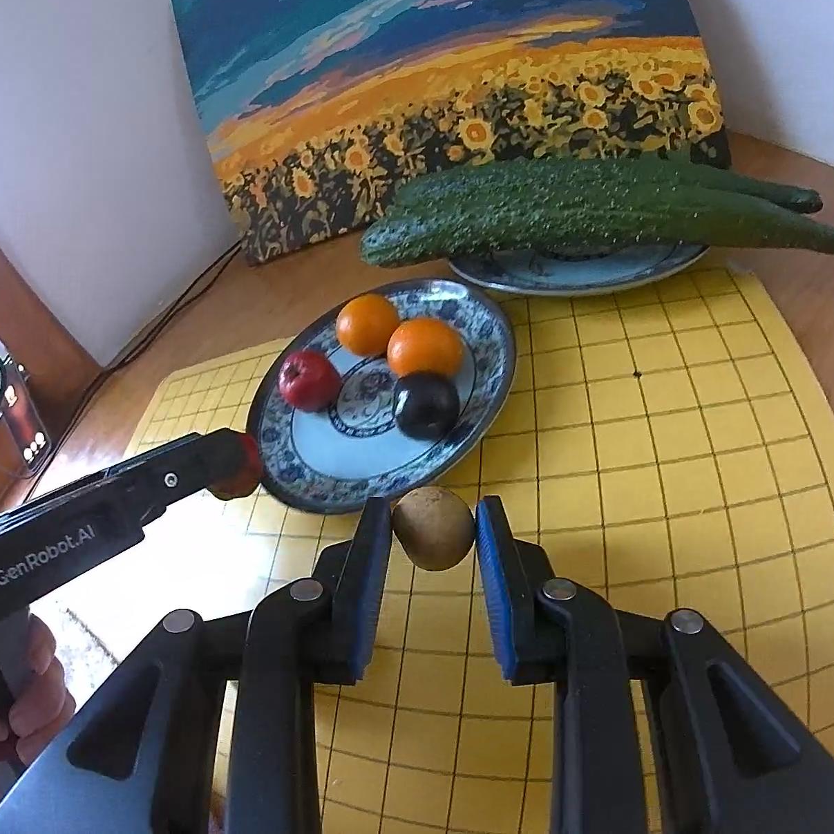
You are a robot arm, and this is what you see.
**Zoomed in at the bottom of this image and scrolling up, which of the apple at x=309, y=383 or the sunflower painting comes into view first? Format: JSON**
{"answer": "the apple"}

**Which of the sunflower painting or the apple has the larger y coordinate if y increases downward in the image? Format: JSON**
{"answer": "the apple"}

